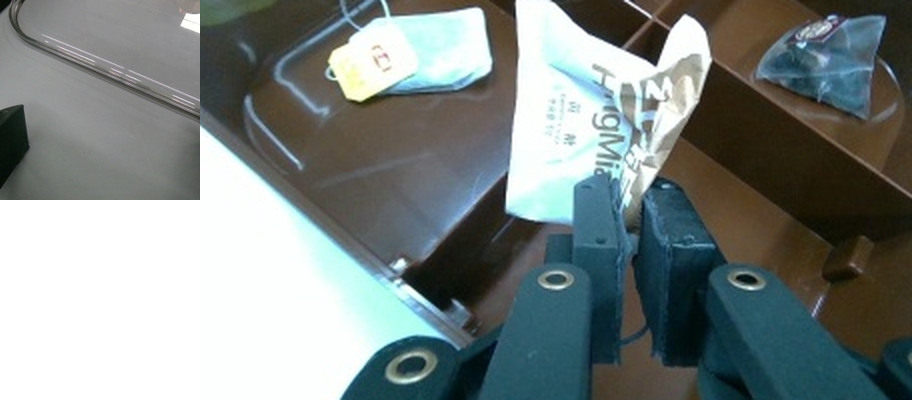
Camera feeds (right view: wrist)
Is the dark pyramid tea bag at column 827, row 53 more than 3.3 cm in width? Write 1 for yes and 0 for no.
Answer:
1
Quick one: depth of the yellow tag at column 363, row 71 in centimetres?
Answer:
18.0
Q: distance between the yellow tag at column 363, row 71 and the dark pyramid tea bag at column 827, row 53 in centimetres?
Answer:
20.8
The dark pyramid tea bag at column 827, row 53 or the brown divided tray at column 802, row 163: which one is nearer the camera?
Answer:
brown divided tray
